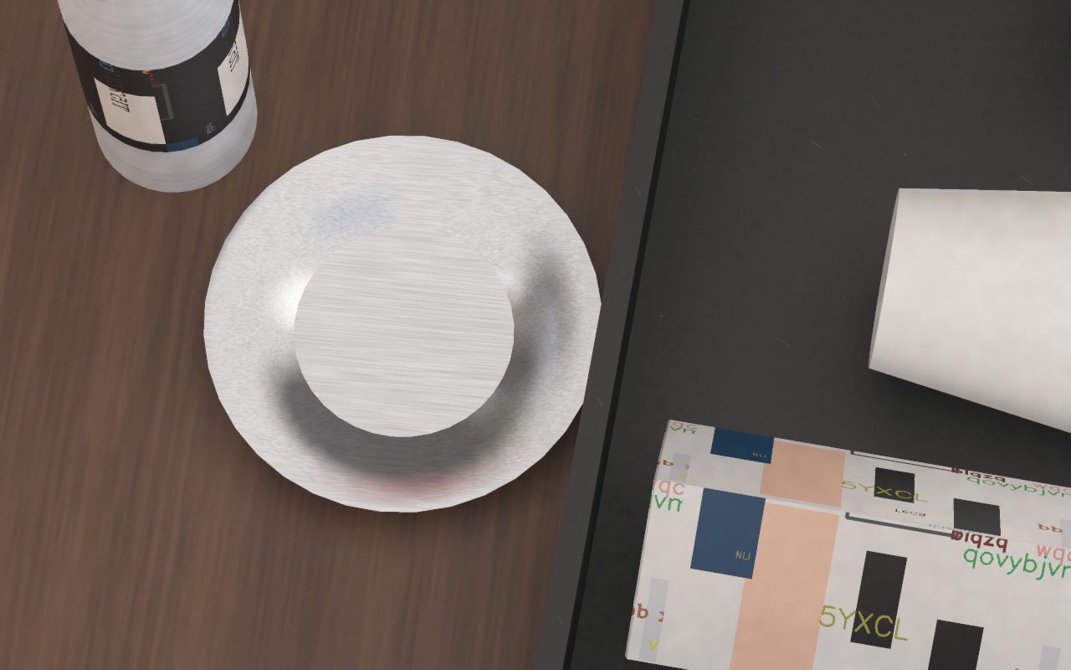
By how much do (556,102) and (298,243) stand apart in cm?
11.1

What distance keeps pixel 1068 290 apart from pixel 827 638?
144 mm

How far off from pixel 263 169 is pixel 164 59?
4.93 inches

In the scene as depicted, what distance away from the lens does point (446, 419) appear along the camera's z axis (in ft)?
4.565

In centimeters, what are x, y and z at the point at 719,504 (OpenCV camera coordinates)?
(6.1, 5.6, 128.9)

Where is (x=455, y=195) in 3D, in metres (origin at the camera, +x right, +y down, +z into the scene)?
(-0.029, -0.050, 1.412)

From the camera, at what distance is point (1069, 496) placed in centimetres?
133.7

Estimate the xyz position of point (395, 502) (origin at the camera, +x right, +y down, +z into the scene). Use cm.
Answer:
(-4.9, 5.9, 137.0)

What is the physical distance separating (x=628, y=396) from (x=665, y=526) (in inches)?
4.36

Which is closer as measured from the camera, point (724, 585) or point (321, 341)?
point (724, 585)

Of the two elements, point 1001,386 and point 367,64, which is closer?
point 1001,386

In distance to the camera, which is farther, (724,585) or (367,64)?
(367,64)

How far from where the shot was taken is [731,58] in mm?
1438

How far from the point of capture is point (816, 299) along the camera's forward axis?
55.41 inches

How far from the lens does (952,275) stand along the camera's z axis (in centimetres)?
132.6

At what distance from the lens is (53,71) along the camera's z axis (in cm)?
143.9

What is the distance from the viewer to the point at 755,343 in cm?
140.2

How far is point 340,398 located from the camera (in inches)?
54.88

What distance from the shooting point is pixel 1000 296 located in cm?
132.2

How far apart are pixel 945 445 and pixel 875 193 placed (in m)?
0.098

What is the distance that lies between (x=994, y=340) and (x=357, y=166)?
0.803 ft
